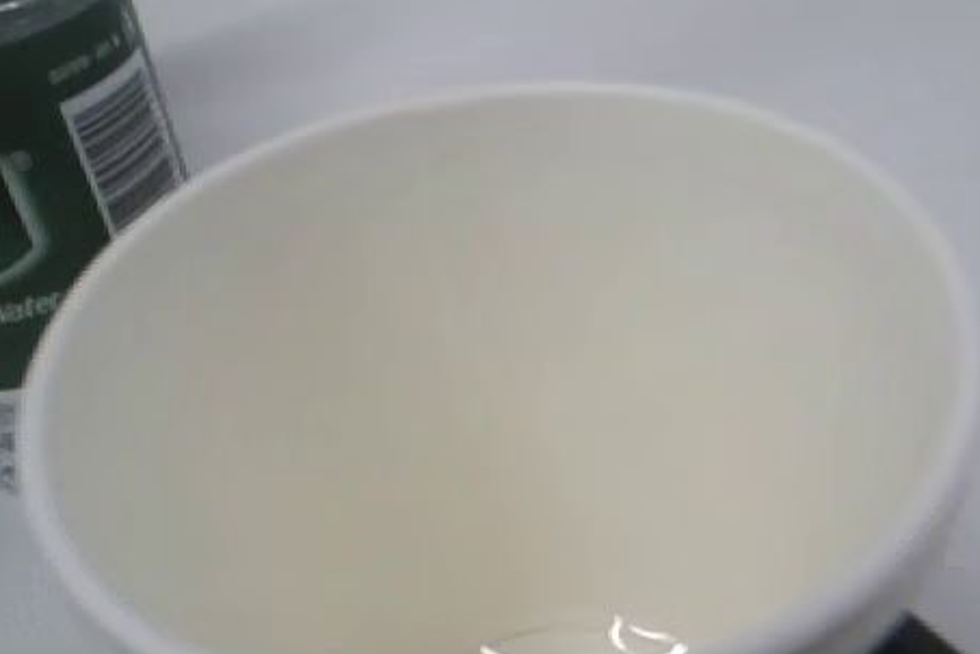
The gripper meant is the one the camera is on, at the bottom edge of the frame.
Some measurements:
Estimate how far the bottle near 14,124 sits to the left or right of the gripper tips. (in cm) 7.3 cm to the left.
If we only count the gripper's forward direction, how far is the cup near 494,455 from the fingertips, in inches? 0.6 in.
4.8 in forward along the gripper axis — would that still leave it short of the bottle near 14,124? No.
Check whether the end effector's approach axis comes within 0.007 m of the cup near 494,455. No.
